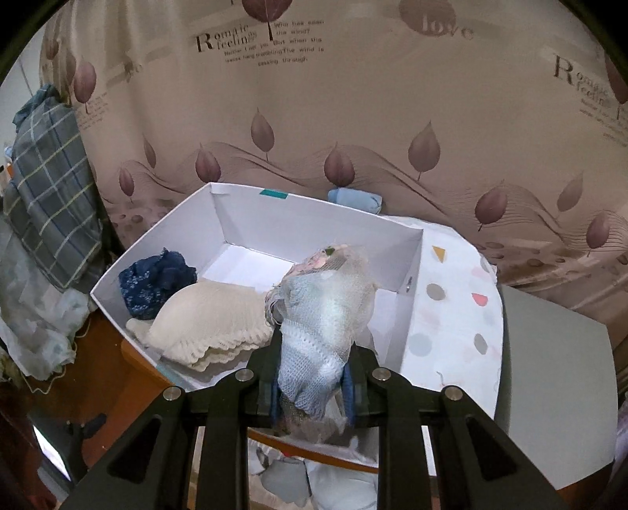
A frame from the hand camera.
how far away is pixel (324, 208) from the camera in this shot
(in metres) -> 0.279 m
What distance is pixel (223, 272) from the camera at, in metres? -> 0.355 m
Pixel (296, 294) — depth, in metres? -> 0.100 m
I'm trying to tell which is farther from the camera, pixel (188, 81) or pixel (511, 286). -> Pixel (511, 286)
What distance is pixel (403, 188) from the camera at, in metres? -> 0.415 m
Give the depth of pixel (262, 139) relative to the camera. (in metres) -> 0.422 m
what's the real distance pixel (262, 139) to pixel (188, 81)
(in metres) -> 0.212 m
Please determine how far apart pixel (324, 208) and pixel (223, 272) are. (in metres) -> 0.185 m
